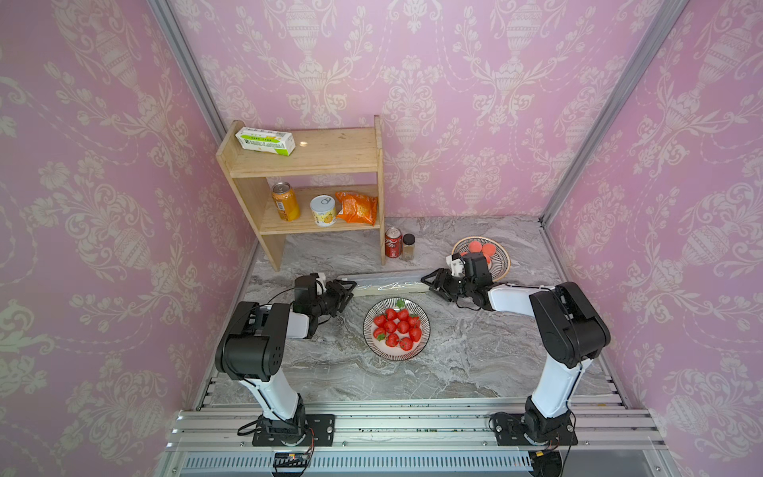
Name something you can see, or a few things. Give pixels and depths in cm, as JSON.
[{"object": "striped plate of strawberries", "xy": [381, 349], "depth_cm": 87.2}, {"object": "orange snack bag", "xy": [355, 208], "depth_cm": 90.0}, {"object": "wooden two-tier shelf", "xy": [248, 175], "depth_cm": 74.2}, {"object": "orange drink can", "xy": [286, 199], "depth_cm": 85.2}, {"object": "red strawberries pile", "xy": [402, 328], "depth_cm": 89.3}, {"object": "white yellow cup container", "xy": [324, 209], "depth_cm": 88.0}]
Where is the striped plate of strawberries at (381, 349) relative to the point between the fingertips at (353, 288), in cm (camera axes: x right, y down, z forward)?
9.2, 16.6, -8.9
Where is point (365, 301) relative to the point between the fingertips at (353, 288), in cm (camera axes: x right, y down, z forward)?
3.4, 4.6, 3.0
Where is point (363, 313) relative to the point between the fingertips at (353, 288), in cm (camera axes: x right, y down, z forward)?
3.2, 8.0, 0.3
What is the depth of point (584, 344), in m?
0.503
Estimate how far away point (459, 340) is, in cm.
90.5
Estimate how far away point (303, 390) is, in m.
0.820
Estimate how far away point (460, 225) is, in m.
1.216
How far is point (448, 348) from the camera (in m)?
0.892
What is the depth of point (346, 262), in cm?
109.1
